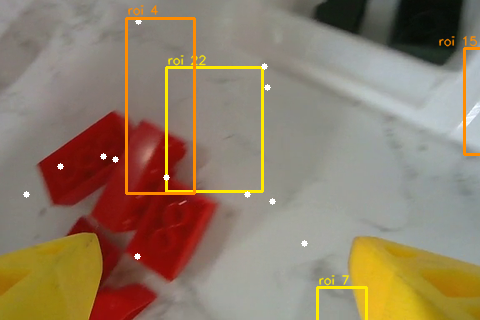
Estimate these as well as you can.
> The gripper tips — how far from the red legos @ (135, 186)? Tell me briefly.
Measured from the fingertips, the red legos @ (135, 186) is 103 millimetres away.
